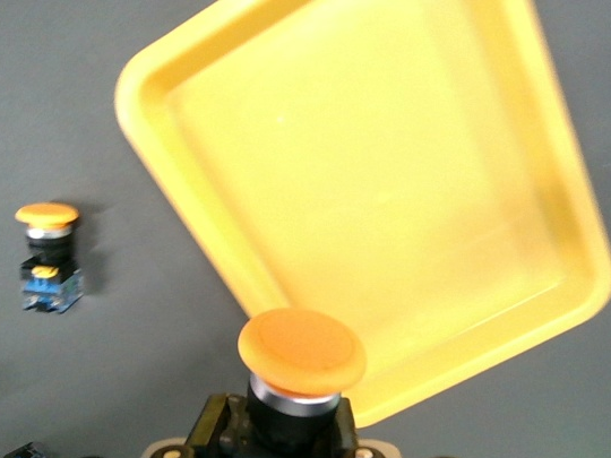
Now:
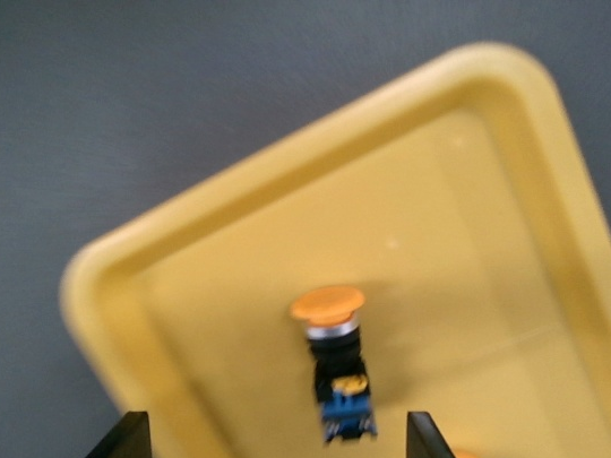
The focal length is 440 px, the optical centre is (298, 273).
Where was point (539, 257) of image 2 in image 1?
[486, 59]
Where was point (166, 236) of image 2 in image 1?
[196, 45]
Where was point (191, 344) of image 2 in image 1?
[215, 153]
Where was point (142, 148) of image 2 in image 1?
out of view
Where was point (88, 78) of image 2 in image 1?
out of view
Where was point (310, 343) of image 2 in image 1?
moved
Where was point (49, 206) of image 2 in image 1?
[83, 34]
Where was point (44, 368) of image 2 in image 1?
[89, 187]
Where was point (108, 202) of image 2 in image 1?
[136, 29]
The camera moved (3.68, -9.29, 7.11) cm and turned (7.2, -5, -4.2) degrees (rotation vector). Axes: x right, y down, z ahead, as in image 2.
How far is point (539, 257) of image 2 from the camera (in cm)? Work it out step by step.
Same point in image 1: (486, 59)
Lens distortion: small
With the camera's turn undone = (486, 59) rotated by (-7.2, 5, 4.2) degrees = (536, 132)
Shift in y = 132 − 257 = -125 px
Pixels from centre = 132 − 273 = -141 px
Depth = (focal length × move down − pixels from centre × move ahead) ÷ shift = (440 × (-9.29) − (-141) × 7.11) ÷ (-125) = (-4087.6 − (-1002.51)) ÷ (-125) = -3085.09 ÷ (-125) = 24.7 cm
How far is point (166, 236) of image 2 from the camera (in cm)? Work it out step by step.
Same point in image 1: (196, 45)
Lens distortion: small
With the camera's turn undone = (196, 45) rotated by (-7.2, 5, 4.2) degrees = (254, 109)
Shift in y = 109 − 236 = -127 px
Pixels from centre = 109 − 273 = -164 px
Depth = (focal length × move down − pixels from centre × move ahead) ÷ shift = (440 × (-9.29) − (-164) × 7.11) ÷ (-127) = (-4087.6 − (-1166.04)) ÷ (-127) = -2921.56 ÷ (-127) = 23.0 cm
